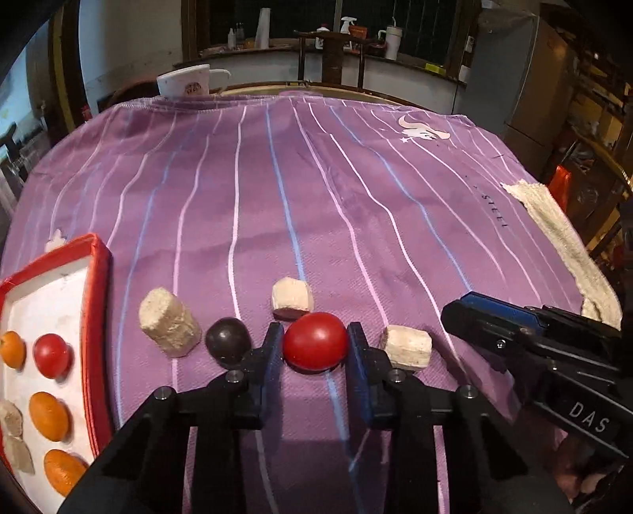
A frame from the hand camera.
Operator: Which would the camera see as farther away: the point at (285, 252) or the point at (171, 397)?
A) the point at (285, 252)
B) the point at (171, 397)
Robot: A
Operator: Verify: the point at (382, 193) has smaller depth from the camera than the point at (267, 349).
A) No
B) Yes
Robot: A
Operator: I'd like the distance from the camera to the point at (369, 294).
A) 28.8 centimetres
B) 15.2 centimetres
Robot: B
